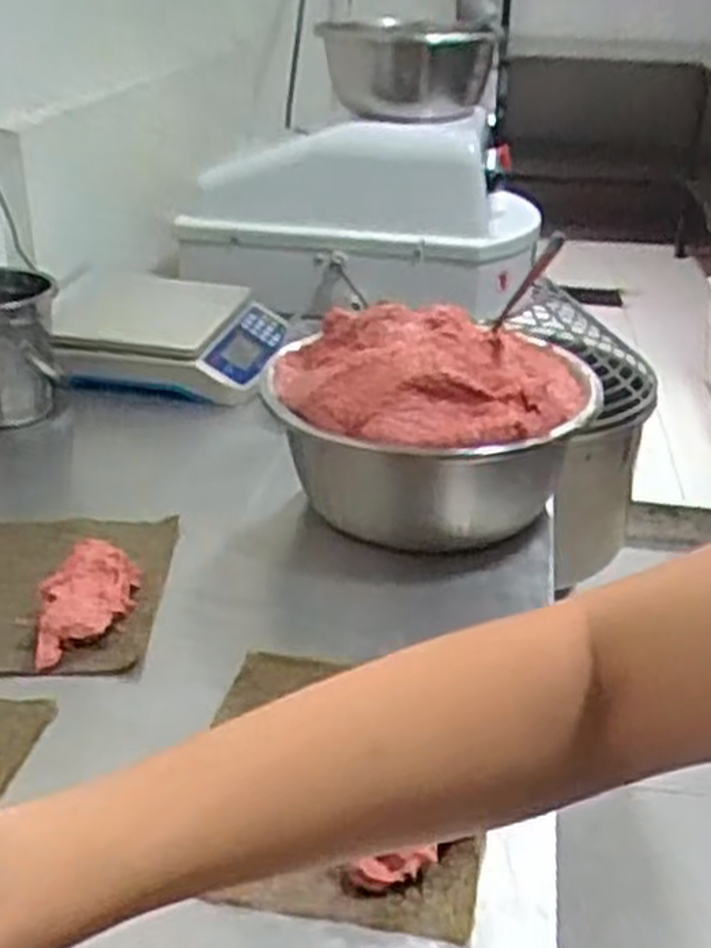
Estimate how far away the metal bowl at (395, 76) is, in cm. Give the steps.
Opposite edges: (315, 29), (498, 41)
Physical size ≈ 25.0 cm
Size in the image = √((498 - 315)² + (41 - 29)²) = 183 px
Focal length ≈ 1030 px
Distance from the camera = focal length · physical size / size in the image = 1030 · 25.0 / 183 = 140.7 cm
